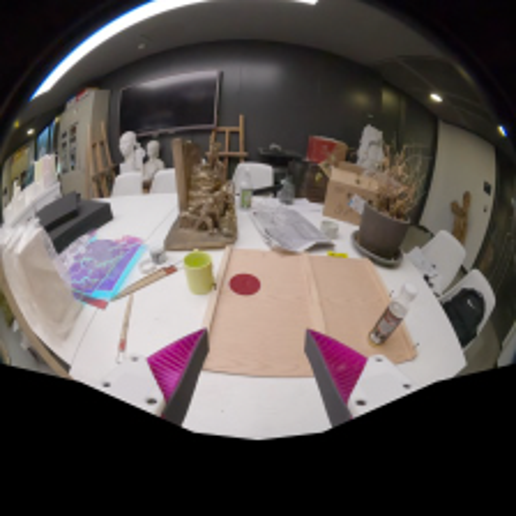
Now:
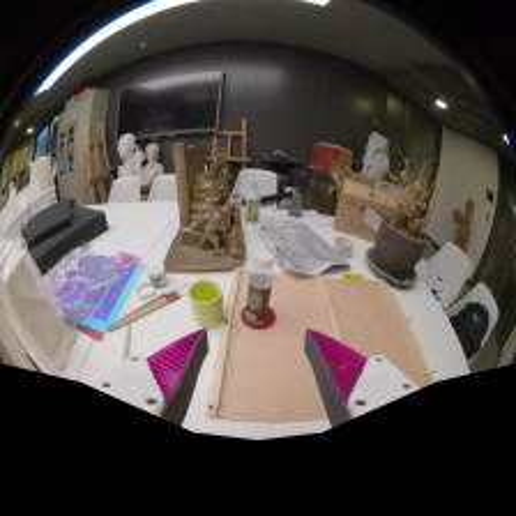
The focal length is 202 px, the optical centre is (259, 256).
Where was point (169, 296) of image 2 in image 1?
[167, 269]
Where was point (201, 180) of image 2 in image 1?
[197, 171]
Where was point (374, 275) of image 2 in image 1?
[358, 254]
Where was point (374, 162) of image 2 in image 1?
[369, 154]
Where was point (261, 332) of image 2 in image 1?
[247, 298]
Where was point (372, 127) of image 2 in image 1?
[366, 121]
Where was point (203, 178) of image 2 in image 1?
[199, 169]
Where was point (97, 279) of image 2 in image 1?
[104, 259]
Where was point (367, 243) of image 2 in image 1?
[354, 226]
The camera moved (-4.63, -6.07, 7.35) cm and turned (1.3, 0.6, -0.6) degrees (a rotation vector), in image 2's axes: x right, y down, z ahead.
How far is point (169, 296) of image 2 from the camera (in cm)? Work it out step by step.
In image 1: (167, 269)
Lens distortion: too large to triangulate
Depth ≈ 51.9 cm
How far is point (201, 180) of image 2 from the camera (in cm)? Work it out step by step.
In image 1: (197, 171)
Lens distortion: too large to triangulate
Depth ≈ 71.1 cm
